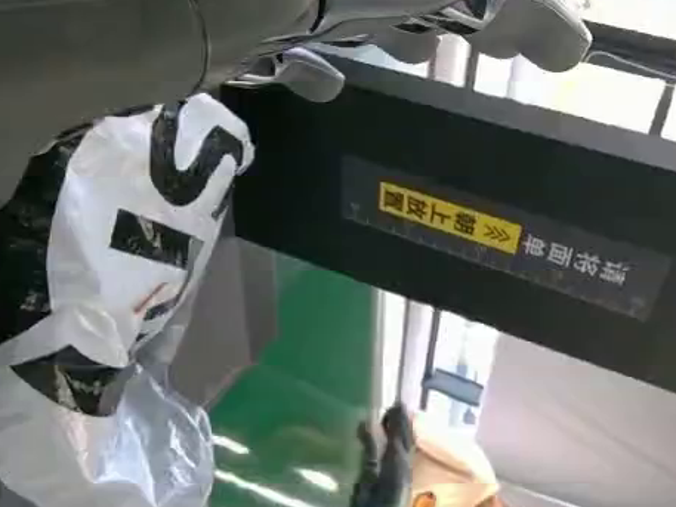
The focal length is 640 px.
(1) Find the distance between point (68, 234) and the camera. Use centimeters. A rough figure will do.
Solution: 24cm.
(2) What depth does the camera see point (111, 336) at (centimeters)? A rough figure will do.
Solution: 27cm.
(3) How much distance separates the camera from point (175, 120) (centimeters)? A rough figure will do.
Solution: 27cm.
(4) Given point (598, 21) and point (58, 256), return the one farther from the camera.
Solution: Point (598, 21).
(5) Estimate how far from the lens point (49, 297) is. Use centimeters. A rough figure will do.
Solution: 25cm.
